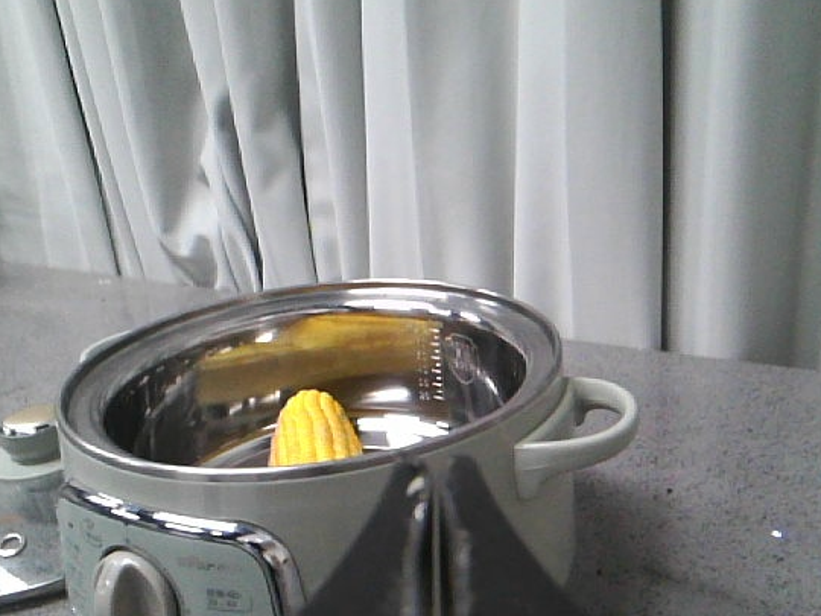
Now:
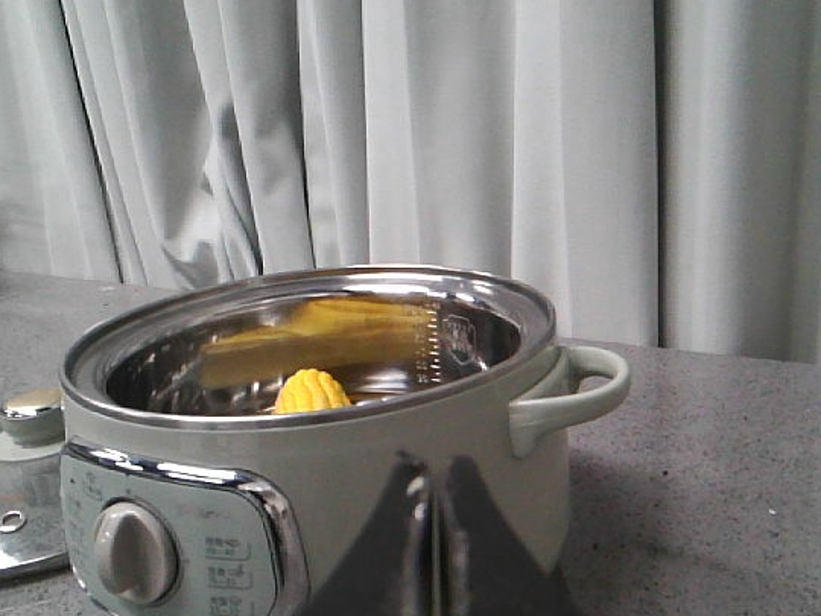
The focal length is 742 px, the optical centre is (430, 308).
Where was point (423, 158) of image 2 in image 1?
[423, 156]
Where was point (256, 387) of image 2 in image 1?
[253, 400]
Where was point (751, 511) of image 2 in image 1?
[756, 533]
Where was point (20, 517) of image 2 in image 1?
[19, 541]
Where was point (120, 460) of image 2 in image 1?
[117, 507]
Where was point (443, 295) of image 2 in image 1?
[446, 313]
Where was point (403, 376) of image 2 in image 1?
[405, 391]
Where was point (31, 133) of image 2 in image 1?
[24, 122]
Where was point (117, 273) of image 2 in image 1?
[114, 265]
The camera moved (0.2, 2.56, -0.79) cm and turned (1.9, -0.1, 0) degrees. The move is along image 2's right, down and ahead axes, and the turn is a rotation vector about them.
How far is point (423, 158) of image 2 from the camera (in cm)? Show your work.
Match in image 1: (423, 156)
Lens distortion: small
With the camera's turn undone = (423, 156) rotated by (-1.9, 0.1, 0) degrees = (424, 181)
Shift in y = 181 - 158 = 23 px
Pixels from centre = 181 - 308 = -127 px
Depth = (focal length · move down - pixels from centre · move ahead) / shift = (742 · 2.56 - (-127) · (-0.79)) / 23 = (1899.52 - 100.33) / 23 = 1799.19 / 23 = 78.2 cm
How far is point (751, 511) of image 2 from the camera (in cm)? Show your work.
Match in image 1: (756, 533)
Lens distortion: small
With the camera's turn undone = (756, 533) rotated by (-1.9, 0.1, 0) degrees = (761, 560)
Shift in y = 560 - 511 = 49 px
Pixels from centre = 560 - 308 = 252 px
Depth = (focal length · move down - pixels from centre · move ahead) / shift = (742 · 2.56 - 252 · (-0.79)) / 49 = (1899.52 - (-199.08)) / 49 = 2098.6 / 49 = 42.8 cm
